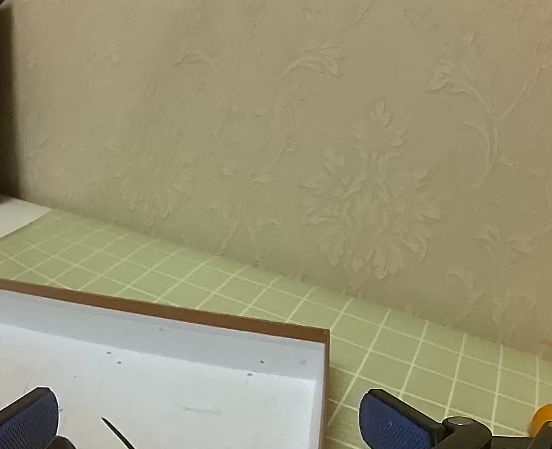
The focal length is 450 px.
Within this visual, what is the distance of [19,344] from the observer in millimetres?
320

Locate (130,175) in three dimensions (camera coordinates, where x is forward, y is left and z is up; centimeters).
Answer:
(54.4, 17.6, 6.3)

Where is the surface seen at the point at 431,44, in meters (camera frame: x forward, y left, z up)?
(0.360, -0.136, 0.156)

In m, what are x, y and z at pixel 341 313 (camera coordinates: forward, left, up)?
(0.405, -0.060, -0.078)

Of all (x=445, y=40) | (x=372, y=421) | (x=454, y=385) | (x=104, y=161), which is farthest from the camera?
(x=104, y=161)

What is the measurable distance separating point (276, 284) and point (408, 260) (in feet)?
0.43

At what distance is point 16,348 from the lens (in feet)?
1.03

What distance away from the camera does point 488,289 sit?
15.65 inches

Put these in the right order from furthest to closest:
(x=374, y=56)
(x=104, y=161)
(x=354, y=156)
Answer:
(x=104, y=161) → (x=354, y=156) → (x=374, y=56)

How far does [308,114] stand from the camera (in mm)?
428

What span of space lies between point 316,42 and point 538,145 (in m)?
0.22

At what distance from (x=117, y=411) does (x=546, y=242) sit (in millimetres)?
375

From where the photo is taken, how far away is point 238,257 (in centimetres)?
51.3

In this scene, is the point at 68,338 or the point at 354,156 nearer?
the point at 68,338

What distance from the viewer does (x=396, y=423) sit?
109 mm

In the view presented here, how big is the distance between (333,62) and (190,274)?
9.62 inches

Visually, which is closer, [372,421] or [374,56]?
[372,421]

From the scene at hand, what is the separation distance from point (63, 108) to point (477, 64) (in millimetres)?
501

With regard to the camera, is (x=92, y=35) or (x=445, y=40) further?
(x=92, y=35)

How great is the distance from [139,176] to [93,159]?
0.08 metres

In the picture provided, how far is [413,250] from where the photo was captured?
1.389 ft

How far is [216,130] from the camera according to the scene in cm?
47.5

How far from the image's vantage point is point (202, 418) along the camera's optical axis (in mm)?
276
